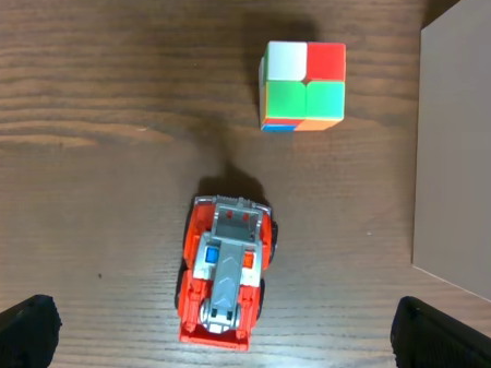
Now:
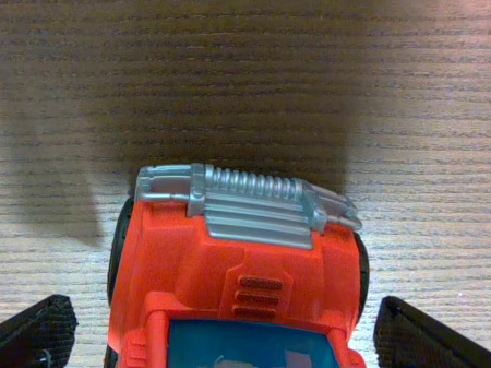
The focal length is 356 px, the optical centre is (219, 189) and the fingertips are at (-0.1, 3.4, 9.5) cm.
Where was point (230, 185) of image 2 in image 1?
[223, 199]
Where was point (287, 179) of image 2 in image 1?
[238, 198]
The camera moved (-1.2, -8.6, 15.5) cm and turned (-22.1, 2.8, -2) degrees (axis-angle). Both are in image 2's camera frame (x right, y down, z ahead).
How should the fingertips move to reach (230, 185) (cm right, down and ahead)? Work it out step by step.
Match in image 1: (223, 199)
Lens distortion: small
With the camera's turn undone = (223, 199) rotated by (22.1, -2.8, 2) degrees = (207, 56)
Parallax in y = 56 - 185 = -129 px
Pixels from centre = 56 - 189 = -133 px
Depth = (focal length * move down - pixels from centre * move ahead) / parallax = (356 * (-8.6) - (-133) * 15.5) / (-129) = (-3061.6 - (-2061.5)) / (-129) = -1000.1 / (-129) = 7.8 cm
Right of the camera = (x - centre x) * depth / focal length = (230 - 219) * 7.8 / 356 = 0.2 cm
Down from the camera = (y - centre y) * depth / focal length = (185 - 189) * 7.8 / 356 = -0.1 cm
From the fingertips = (right, down, depth) - fingertips = (0.2, -0.1, 7.8) - (-0.1, 3.4, 9.5) = (0.3, -3.5, -1.7) cm
Would closing now pinch that exact spot? no
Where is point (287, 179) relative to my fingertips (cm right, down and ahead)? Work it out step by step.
Match in image 1: (238, 198)
Lens distortion: small
With the camera's turn undone = (238, 198) rotated by (22.1, -2.8, 2) degrees = (223, 55)
Parallax in y = 55 - 179 = -124 px
Pixels from centre = 55 - 189 = -134 px
Depth = (focal length * move down - pixels from centre * move ahead) / parallax = (356 * (-8.6) - (-134) * 15.5) / (-124) = (-3061.6 - (-2077)) / (-124) = -984.6 / (-124) = 7.9 cm
Right of the camera = (x - centre x) * depth / focal length = (287 - 219) * 7.9 / 356 = 1.5 cm
Down from the camera = (y - centre y) * depth / focal length = (179 - 189) * 7.9 / 356 = -0.2 cm
From the fingertips = (right, down, depth) - fingertips = (1.5, -0.2, 7.9) - (-0.1, 3.4, 9.5) = (1.6, -3.6, -1.6) cm
Would closing now pinch that exact spot? no
